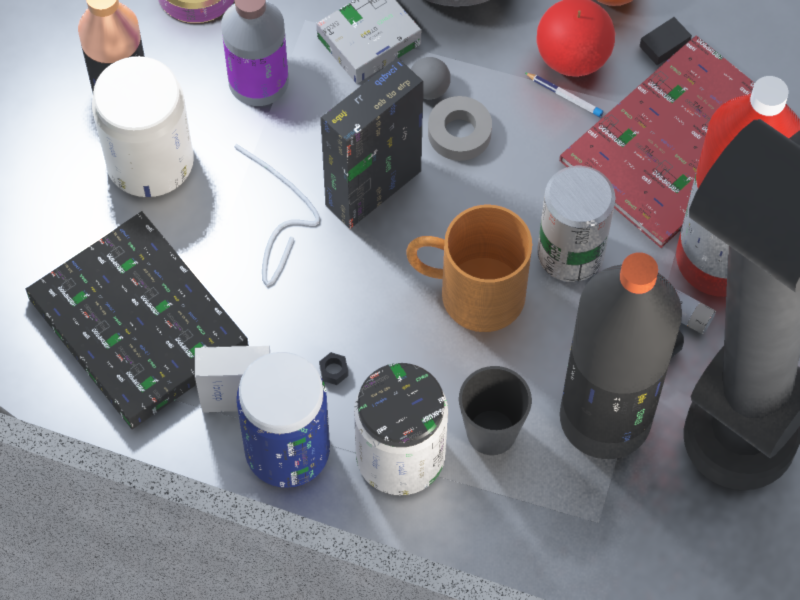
**What is the distance between the camera and the nut seen at 333,360, in m? A rough figure will do. Return JSON.**
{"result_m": 2.1}

**Out of the box seen at 223,374 and the spot at 729,334, which one is the farther away? Return JSON.**
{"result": "box seen at 223,374"}

**distance from camera to the ball seen at 432,76, in m? A rough figure will do. Return JSON.**
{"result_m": 2.2}

